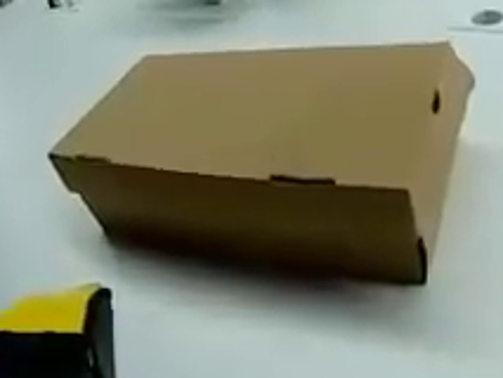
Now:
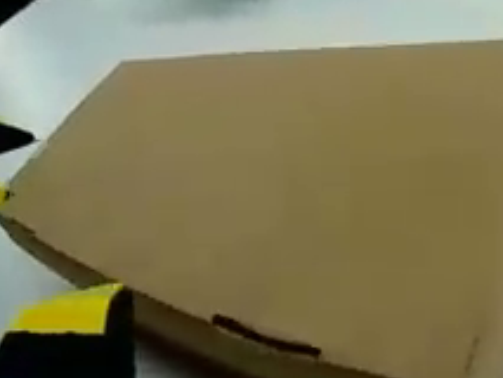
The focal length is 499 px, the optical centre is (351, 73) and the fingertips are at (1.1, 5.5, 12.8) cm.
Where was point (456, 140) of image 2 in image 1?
[385, 96]
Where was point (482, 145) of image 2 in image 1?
[405, 95]
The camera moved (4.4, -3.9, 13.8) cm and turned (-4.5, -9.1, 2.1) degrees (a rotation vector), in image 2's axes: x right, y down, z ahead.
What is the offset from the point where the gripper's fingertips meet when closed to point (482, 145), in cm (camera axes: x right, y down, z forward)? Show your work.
Match in image 1: (405, 95)
Lens distortion: small
Corrected for the turn = (405, 95) rotated by (4.5, 9.1, -2.1) degrees = (487, 52)
Parallax in y = 52 - 145 = -93 px
Pixels from centre = 52 - 73 = -21 px
Depth = (focal length * move down - pixels from centre * move ahead) / parallax = (499 * (-3.9) - (-21) * 13.8) / (-93) = (-1946.1 - (-289.8)) / (-93) = -1656.3 / (-93) = 17.8 cm
Right of the camera = (x - centre x) * depth / focal length = (482 - 351) * 17.8 / 499 = 4.7 cm
Down from the camera = (y - centre y) * depth / focal length = (145 - 73) * 17.8 / 499 = 2.6 cm
From the fingertips = (right, down, depth) - fingertips = (4.7, 2.6, 17.8) - (1.1, 5.5, 12.8) = (3.6, -2.9, 5.0) cm
Would closing now pinch that exact spot? no
